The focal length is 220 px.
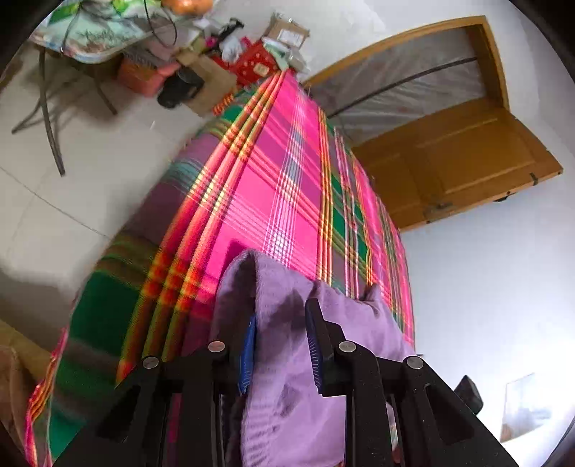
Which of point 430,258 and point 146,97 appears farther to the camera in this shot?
point 430,258

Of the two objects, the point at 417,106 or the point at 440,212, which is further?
the point at 417,106

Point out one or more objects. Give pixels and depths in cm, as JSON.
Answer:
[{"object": "purple garment", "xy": [288, 395], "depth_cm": 11.8}]

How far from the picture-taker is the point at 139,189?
0.727m

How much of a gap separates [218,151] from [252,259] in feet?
0.327

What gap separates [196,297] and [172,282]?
17 millimetres

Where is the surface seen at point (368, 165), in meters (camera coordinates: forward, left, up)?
(1.742, -0.710, 0.712)

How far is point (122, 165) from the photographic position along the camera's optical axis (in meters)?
0.679

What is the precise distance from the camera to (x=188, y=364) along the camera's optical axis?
6.6cm

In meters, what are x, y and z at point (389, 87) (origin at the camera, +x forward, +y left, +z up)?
(1.260, -0.799, 1.249)

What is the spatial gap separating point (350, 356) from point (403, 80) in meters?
1.944

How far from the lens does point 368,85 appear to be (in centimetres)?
128.9

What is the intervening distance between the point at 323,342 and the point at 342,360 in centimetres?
1.2

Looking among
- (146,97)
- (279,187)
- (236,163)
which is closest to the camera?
(236,163)

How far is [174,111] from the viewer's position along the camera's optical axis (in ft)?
3.152

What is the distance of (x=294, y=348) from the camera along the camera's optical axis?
0.123 metres

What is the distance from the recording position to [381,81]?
1234 millimetres

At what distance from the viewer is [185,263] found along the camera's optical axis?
0.122m
